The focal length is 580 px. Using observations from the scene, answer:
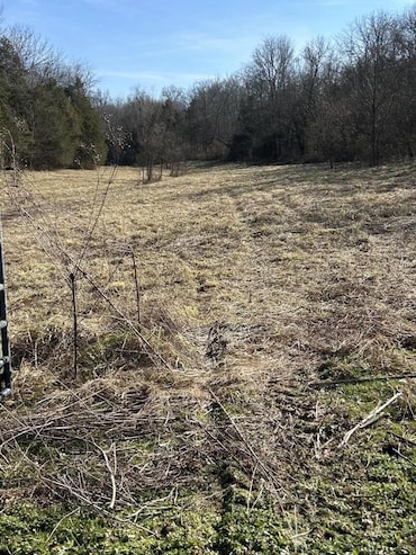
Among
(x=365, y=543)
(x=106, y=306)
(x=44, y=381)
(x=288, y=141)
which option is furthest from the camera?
(x=288, y=141)

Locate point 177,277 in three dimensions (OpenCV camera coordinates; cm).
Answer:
(-48, 0, 890)

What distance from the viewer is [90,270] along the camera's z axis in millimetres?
9537

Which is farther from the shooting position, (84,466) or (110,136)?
(110,136)

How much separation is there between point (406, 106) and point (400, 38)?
458 centimetres

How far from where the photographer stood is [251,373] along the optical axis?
4.89 m

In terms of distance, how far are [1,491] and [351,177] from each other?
80.2 ft

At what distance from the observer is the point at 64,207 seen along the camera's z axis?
19310 millimetres

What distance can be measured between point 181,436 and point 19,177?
11.2 feet

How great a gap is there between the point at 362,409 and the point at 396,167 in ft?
84.5

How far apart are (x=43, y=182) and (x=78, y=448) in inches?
1124

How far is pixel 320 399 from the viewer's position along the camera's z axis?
4431 millimetres

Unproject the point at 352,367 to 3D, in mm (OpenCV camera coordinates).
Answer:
(1205, 756, 5022)

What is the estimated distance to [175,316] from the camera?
21.1 feet

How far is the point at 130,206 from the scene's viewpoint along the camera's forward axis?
66.3ft

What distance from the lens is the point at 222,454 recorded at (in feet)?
11.8

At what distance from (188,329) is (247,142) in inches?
2055

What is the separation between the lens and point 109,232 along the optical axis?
46.2 ft

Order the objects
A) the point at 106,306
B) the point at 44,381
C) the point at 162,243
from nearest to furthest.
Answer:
the point at 44,381 → the point at 106,306 → the point at 162,243

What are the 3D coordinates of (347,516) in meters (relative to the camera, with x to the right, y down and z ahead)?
(0.71, 1.21, 3.03)

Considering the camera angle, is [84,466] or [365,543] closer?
[365,543]

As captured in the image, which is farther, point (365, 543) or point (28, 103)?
point (28, 103)

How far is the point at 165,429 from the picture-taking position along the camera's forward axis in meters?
3.89
